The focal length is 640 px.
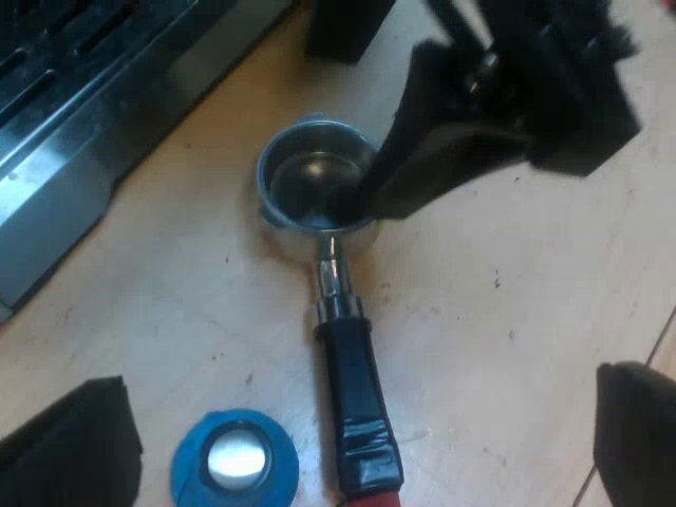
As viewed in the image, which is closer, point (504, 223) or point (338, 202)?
point (338, 202)

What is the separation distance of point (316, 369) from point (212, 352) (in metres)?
0.046

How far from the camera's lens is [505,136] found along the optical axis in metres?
0.180

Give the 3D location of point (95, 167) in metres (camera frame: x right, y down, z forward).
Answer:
(-0.102, -0.041, 0.261)

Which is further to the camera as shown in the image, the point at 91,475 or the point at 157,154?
the point at 157,154

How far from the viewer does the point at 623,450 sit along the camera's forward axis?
0.358 ft

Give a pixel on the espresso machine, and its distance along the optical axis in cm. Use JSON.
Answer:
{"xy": [63, 116], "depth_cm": 24.9}

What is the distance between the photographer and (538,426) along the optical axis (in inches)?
11.54

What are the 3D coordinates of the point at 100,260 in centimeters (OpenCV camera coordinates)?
(-10.9, -0.4, 28.7)

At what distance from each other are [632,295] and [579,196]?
5.8 centimetres

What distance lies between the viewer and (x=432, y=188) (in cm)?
21.9

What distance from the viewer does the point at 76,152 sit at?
24.9cm

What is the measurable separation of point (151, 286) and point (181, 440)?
0.069m

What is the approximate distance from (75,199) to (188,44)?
81 mm

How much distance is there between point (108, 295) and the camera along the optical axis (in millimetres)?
282

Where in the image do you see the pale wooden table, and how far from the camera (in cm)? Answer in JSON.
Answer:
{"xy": [549, 317], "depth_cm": 31.4}

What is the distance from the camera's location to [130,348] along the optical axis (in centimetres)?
27.5

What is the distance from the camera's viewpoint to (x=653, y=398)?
9.9 centimetres

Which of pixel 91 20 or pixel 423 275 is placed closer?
pixel 91 20
